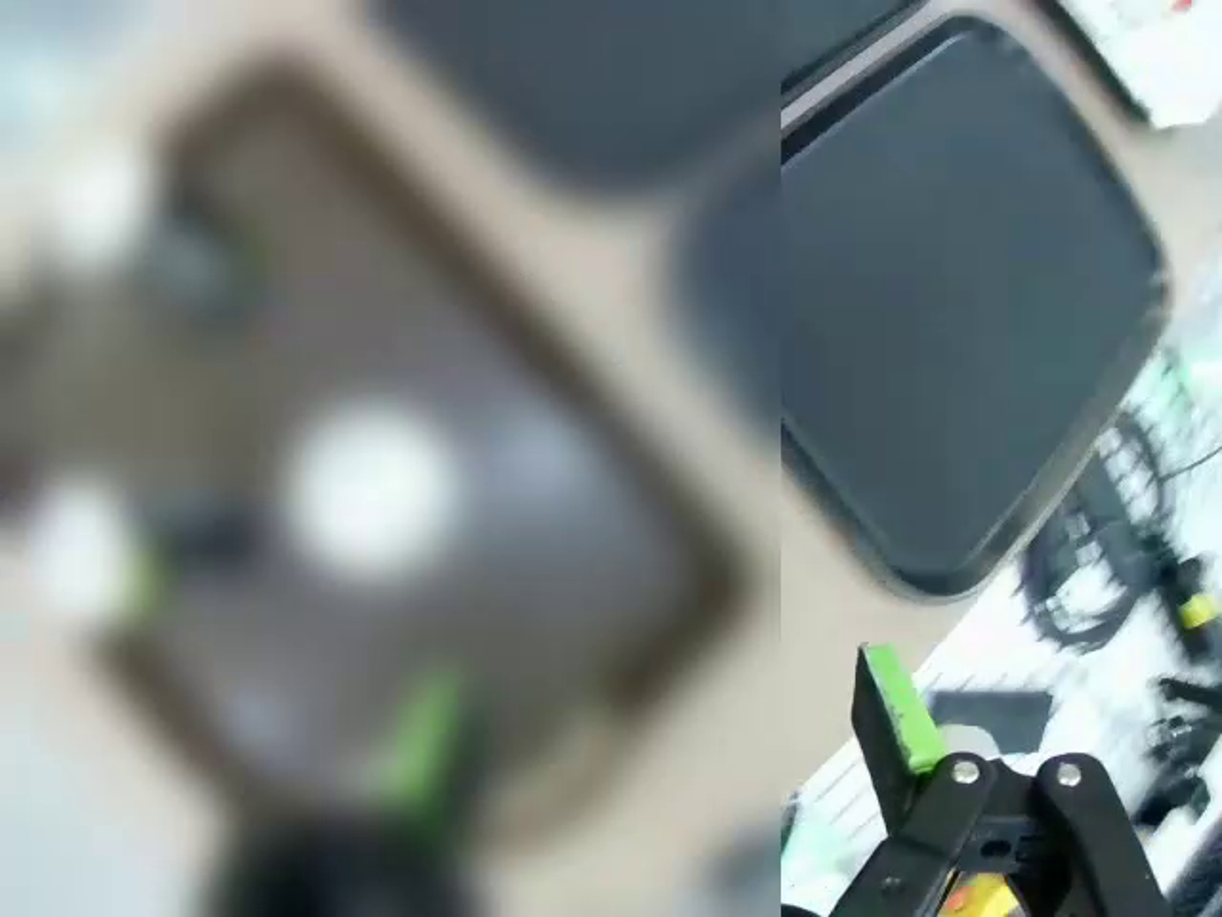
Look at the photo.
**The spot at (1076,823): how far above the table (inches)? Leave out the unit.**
10.4

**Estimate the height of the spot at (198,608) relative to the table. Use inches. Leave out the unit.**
0.0

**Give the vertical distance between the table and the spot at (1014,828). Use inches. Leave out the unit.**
10.1

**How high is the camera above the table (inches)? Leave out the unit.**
13.1

